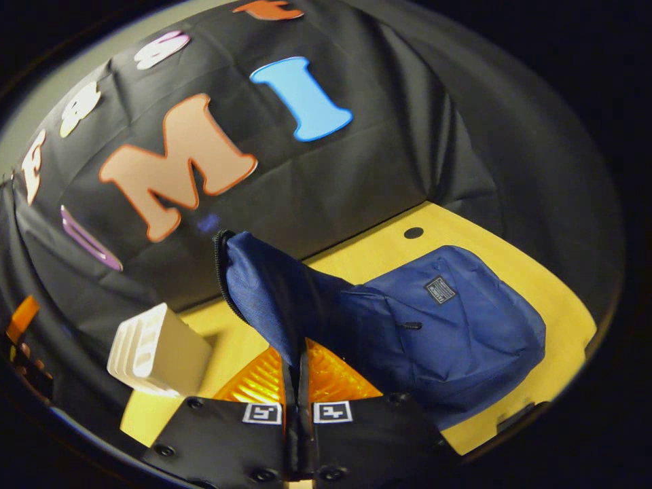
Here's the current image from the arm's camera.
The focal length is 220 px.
1. how much farther is the point at 280,137 compared to the point at 259,319
I'd say 20 cm.
